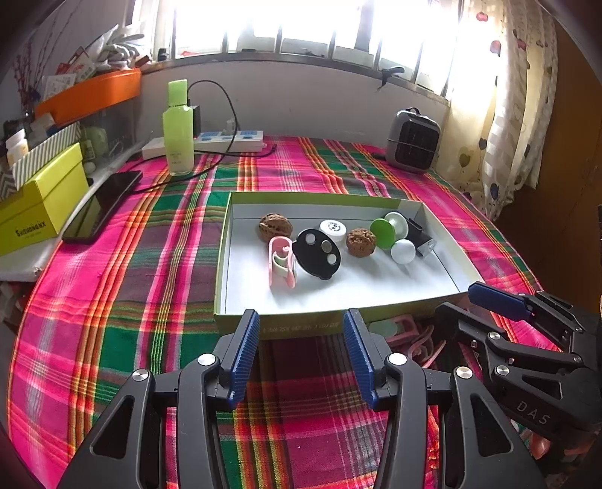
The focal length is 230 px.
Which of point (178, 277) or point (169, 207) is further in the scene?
point (169, 207)

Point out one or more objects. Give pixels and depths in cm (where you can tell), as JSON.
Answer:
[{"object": "pink clip", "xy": [281, 266], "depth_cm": 18.8}, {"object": "power strip", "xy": [226, 139], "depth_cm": 38.6}, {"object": "walnut", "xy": [275, 227], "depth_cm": 21.0}, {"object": "small heater", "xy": [413, 141], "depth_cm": 40.3}, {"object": "green bottle", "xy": [178, 130], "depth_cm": 27.0}, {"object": "tray", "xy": [222, 263]}]

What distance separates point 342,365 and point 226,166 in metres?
0.337

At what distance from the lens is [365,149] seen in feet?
1.696

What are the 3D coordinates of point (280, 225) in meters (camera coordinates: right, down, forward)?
(-0.019, -0.028, 0.212)

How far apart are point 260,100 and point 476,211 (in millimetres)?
582

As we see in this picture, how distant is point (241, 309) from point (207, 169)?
0.265 metres

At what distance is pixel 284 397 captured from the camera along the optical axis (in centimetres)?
12.9

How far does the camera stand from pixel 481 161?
22.46 inches

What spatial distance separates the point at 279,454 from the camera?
0.100 m

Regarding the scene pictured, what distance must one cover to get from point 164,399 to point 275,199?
0.212m

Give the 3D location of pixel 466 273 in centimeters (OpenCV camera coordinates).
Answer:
(17.6, 1.8, 20.0)

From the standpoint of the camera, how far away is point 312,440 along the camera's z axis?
109mm

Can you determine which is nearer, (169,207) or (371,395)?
(371,395)

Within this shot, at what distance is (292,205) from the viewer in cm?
24.8

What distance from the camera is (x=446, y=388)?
2.41 inches

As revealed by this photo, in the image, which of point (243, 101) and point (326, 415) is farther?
point (243, 101)

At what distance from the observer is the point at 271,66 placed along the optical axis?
43.9 cm
